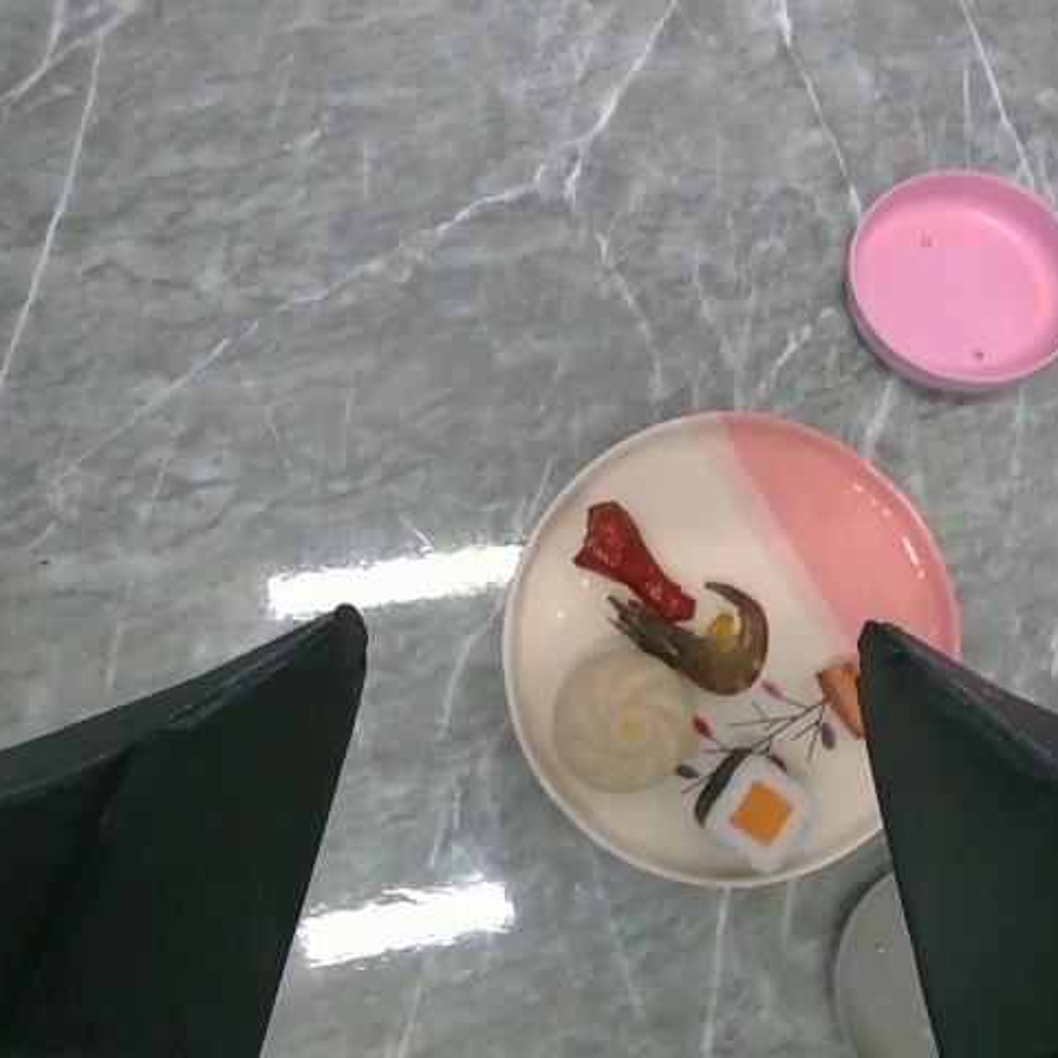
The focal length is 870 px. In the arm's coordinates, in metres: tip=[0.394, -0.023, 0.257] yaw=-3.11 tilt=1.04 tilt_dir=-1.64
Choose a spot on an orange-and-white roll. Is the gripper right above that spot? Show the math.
Orange-and-white roll: at (754, 807)
Where the gripper would land: (549, 653)
Error right in the picture ~ 0.087 m
Error up in the picture ~ -0.063 m
Picture right, in the arm's axes = (cos(yaw), sin(yaw)) = (cos(-3.11), sin(-3.11)) = (-1.000, -0.032)
Picture up, in the arm's axes = (-sin(yaw), cos(yaw)) = (0.032, -1.000)
Move = error right * picture right + error up * picture up = 0.087 * (-1.000, -0.032) + (-0.063) * (0.032, -1.000) = (-0.089, 0.060) m
Target = tip + move = (0.394, -0.023) + (-0.089, 0.060) = (0.305, 0.037) m
Length of the move = sqrt((-0.089)**2 + 0.060**2) = 0.107 m
Lined up (within 0.02 m)? 0.107 >= 0.02, so no
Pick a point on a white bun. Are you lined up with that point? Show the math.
White bun: at (629, 719)
Where the gripper would land: (549, 653)
Error right in the picture ~ 0.031 m
Error up in the picture ~ -0.026 m
Picture right, in the arm's axes = (cos(yaw), sin(yaw)) = (cos(-3.11), sin(-3.11)) = (-1.000, -0.032)
Picture up, in the arm's axes = (-sin(yaw), cos(yaw)) = (0.032, -1.000)
Move = error right * picture right + error up * picture up = 0.031 * (-1.000, -0.032) + (-0.026) * (0.032, -1.000) = (-0.032, 0.025) m
Target = tip + move = (0.394, -0.023) + (-0.032, 0.025) = (0.362, 0.002) m
Length of the move = sqrt((-0.032)**2 + 0.025**2) = 0.041 m
Lined up (within 0.02 m)? 0.041 >= 0.02, so no
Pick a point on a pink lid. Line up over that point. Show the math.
Pink lid: at (968, 278)
Where the gripper would land: (549, 653)
Error right in the picture ~ 0.202 m
Error up in the picture ~ 0.187 m
Picture right, in the arm's axes = (cos(yaw), sin(yaw)) = (cos(-3.11), sin(-3.11)) = (-1.000, -0.032)
Picture up, in the arm's axes = (-sin(yaw), cos(yaw)) = (0.032, -1.000)
Move = error right * picture right + error up * picture up = 0.202 * (-1.000, -0.032) + 0.187 * (0.032, -1.000) = (-0.196, -0.193) m
Target = tip + move = (0.394, -0.023) + (-0.196, -0.193) = (0.198, -0.216) m
Length of the move = sqrt((-0.196)**2 + (-0.193)**2) = 0.275 m
Lined up already (within 0.02 m)? 0.275 >= 0.02, so no
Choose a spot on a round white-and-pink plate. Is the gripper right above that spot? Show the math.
Round white-and-pink plate: at (823, 486)
Where the gripper would land: (549, 653)
Error right in the picture ~ 0.125 m
Error up in the picture ~ 0.079 m
Picture right, in the arm's axes = (cos(yaw), sin(yaw)) = (cos(-3.11), sin(-3.11)) = (-1.000, -0.032)
Picture up, in the arm's axes = (-sin(yaw), cos(yaw)) = (0.032, -1.000)
Move = error right * picture right + error up * picture up = 0.125 * (-1.000, -0.032) + 0.079 * (0.032, -1.000) = (-0.122, -0.083) m
Target = tip + move = (0.394, -0.023) + (-0.122, -0.083) = (0.272, -0.106) m
Length of the move = sqrt((-0.122)**2 + (-0.083)**2) = 0.148 m
Lined up (within 0.02 m)? 0.148 >= 0.02, so no
